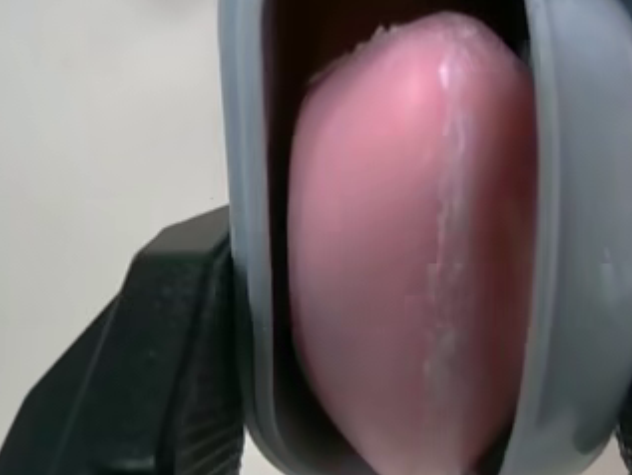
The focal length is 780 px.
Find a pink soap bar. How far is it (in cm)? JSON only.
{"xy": [399, 246], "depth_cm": 6.0}
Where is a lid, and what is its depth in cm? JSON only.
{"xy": [593, 206], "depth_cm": 5.9}
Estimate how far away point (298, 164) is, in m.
0.066
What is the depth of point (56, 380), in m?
0.062
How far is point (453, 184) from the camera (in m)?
0.058
